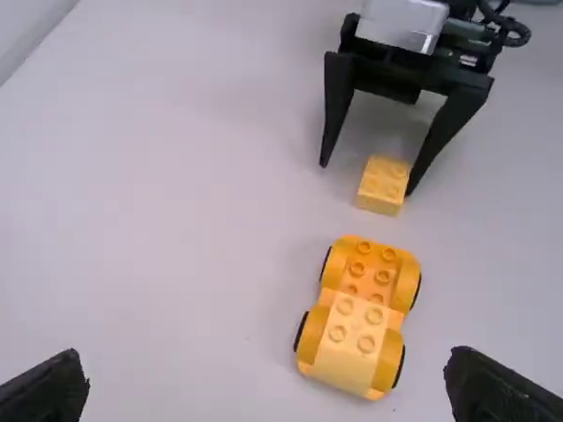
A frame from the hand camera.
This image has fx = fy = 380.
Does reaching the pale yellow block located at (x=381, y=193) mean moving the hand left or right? right
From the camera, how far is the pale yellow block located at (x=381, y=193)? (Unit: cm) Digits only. 26.4
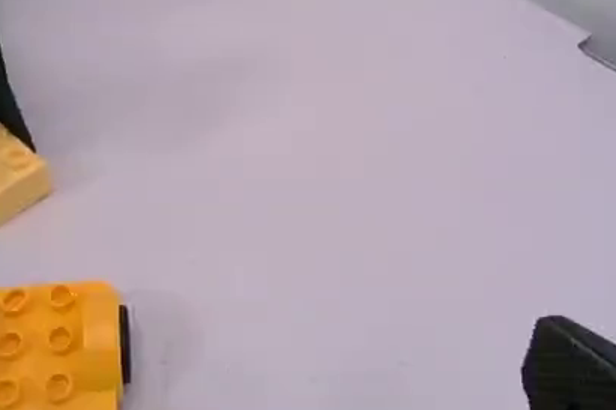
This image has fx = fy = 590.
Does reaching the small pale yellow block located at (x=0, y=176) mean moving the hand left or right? left
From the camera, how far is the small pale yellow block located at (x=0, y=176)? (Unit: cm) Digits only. 24.5
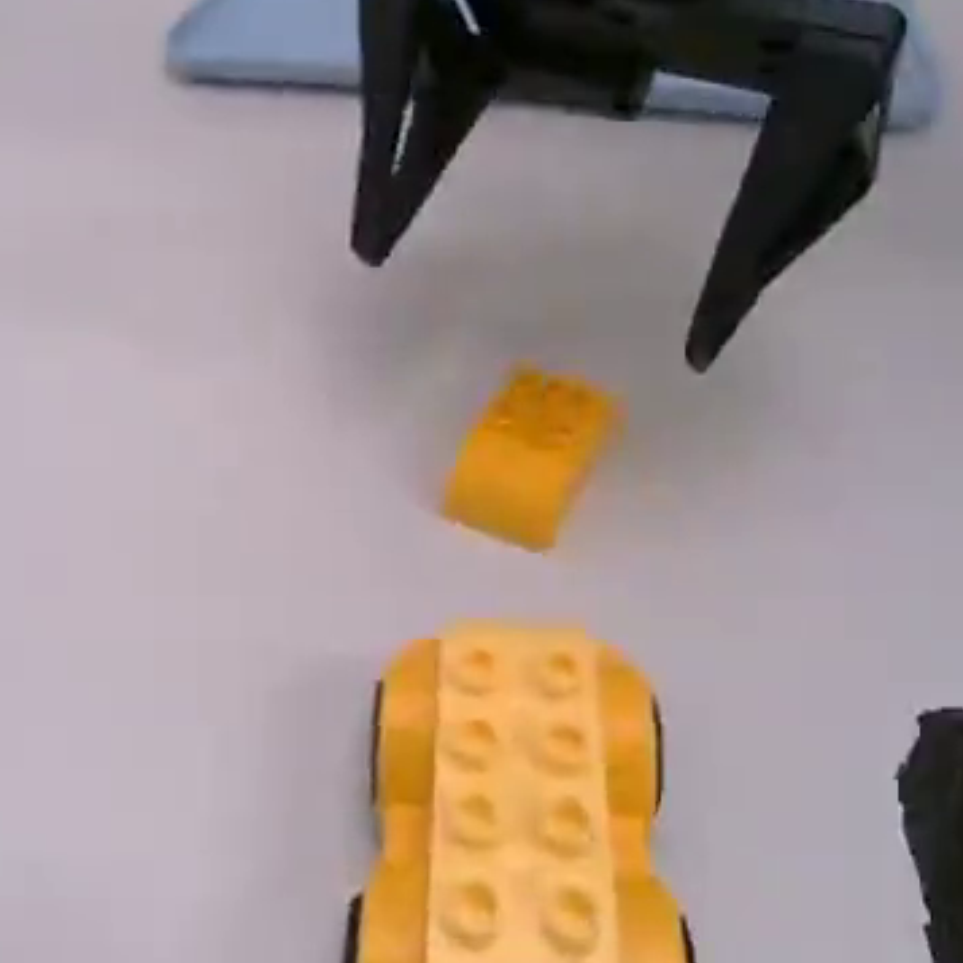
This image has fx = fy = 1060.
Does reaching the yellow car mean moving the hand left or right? right
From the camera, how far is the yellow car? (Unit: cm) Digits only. 17.5
